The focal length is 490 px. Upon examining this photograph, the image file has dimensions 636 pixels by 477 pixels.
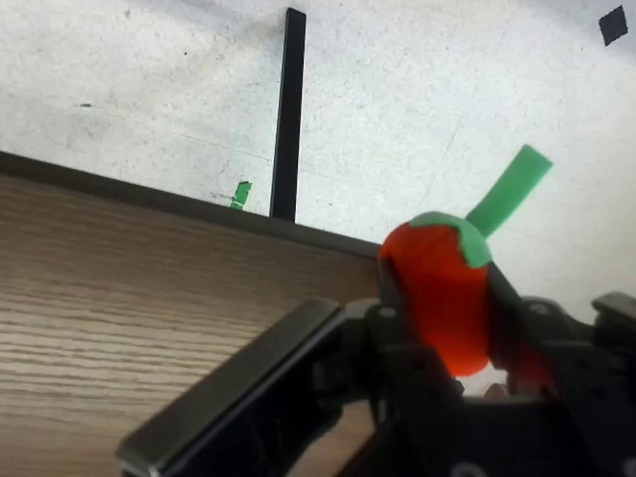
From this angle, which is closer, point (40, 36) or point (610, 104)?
point (40, 36)

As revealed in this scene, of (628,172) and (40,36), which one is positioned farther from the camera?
(628,172)

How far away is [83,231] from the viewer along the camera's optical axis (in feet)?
0.517

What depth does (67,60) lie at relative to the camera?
2.410 ft

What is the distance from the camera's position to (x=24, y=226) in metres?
0.154

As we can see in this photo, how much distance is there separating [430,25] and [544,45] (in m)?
0.222

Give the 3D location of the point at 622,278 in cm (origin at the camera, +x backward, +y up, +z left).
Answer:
(-117.3, -10.2, -77.1)

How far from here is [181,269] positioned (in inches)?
6.81

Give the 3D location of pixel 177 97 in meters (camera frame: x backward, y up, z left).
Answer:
(-0.781, 0.221, 0.218)

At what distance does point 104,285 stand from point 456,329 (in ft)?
0.379

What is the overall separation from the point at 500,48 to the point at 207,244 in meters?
0.792

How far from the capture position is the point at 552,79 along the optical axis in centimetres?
85.3

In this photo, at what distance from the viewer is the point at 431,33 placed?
76.7cm

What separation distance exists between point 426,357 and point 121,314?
0.378 feet

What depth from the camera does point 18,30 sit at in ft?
2.325

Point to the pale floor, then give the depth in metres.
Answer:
[399, 120], 0.837 metres

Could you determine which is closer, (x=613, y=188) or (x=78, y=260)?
(x=78, y=260)

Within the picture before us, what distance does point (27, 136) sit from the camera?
2.528 ft
